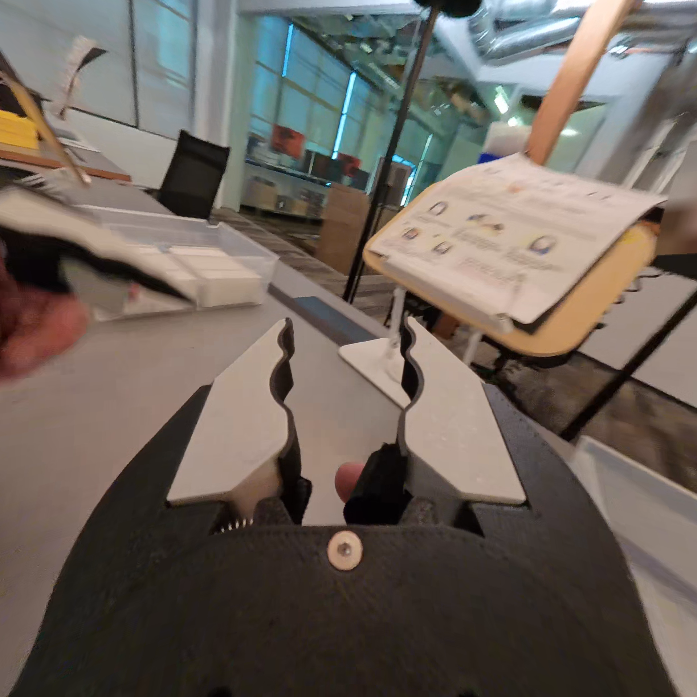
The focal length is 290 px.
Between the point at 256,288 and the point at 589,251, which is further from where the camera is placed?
the point at 256,288

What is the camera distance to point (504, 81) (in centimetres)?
320.0

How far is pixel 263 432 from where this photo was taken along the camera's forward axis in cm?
7.5

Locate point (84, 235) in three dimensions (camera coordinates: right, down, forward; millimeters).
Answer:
(-137, -58, 152)

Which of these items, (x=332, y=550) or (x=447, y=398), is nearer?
(x=332, y=550)

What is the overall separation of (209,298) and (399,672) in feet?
1.771

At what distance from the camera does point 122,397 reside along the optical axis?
0.307m

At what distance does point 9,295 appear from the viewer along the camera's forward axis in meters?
0.170

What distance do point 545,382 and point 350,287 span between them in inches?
81.75

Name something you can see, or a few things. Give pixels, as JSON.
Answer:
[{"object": "clear plastic bin", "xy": [241, 249]}]

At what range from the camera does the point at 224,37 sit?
3.853 meters

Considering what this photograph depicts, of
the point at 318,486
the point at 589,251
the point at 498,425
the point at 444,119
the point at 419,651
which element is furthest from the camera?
the point at 444,119

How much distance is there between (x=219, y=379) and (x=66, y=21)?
5577mm

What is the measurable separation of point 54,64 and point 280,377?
551.1cm

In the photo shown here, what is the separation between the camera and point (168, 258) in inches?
19.28

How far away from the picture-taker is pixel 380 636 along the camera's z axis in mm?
41

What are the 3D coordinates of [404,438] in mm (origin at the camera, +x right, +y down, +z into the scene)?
(14, 23, 74)

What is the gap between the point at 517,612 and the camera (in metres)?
0.043
